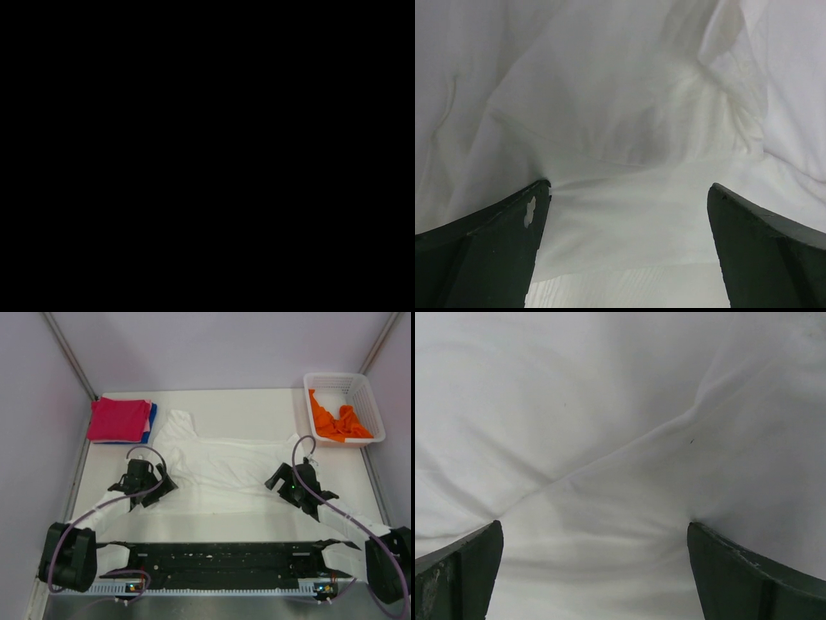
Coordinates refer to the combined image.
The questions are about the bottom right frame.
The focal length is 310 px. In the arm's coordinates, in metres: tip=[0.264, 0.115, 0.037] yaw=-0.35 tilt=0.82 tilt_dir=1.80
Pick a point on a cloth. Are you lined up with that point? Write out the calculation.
Cloth: pixel (593, 541)
Going straight down, the gripper lands at: (618, 514)
Gap right in the image ≈ -0.016 m
Gap up in the image ≈ -0.020 m
Image right, in the arm's axes = (cos(yaw), sin(yaw)) = (cos(-0.35), sin(-0.35)) = (0.939, -0.343)
Image up, in the arm's axes = (-sin(yaw), cos(yaw)) = (0.343, 0.939)
Move = gap right × image right + gap up × image up = -0.016 × (0.939, -0.343) + (-0.020) × (0.343, 0.939) = (-0.022, -0.013) m
Goal = tip + move = (0.264, 0.115) + (-0.022, -0.013) = (0.242, 0.102) m
Length of the move = √((-0.022)² + (-0.013)²) = 0.026 m
Lined up (within 0.02 m)? 0.026 ≥ 0.02, so no
